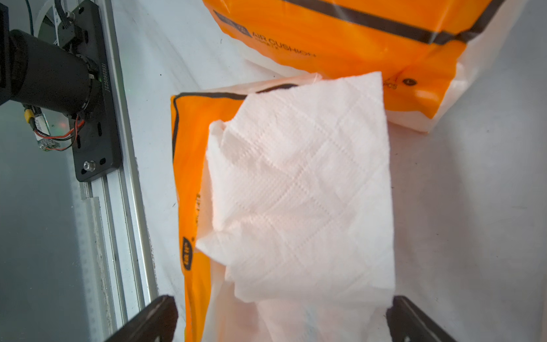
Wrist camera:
* **the surface at column 87, row 237 camera distance:** 27.2 centimetres.
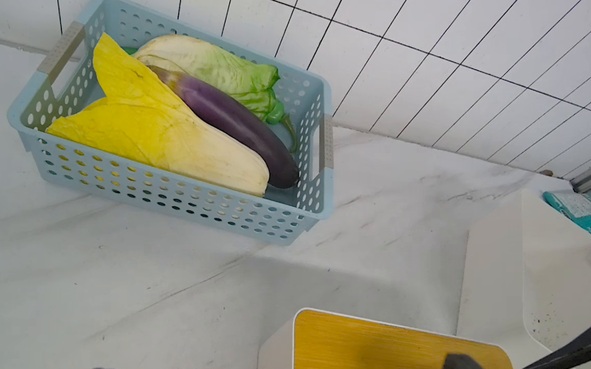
* **the surface at column 324, row 361 camera distance:** 25.6 centimetres.
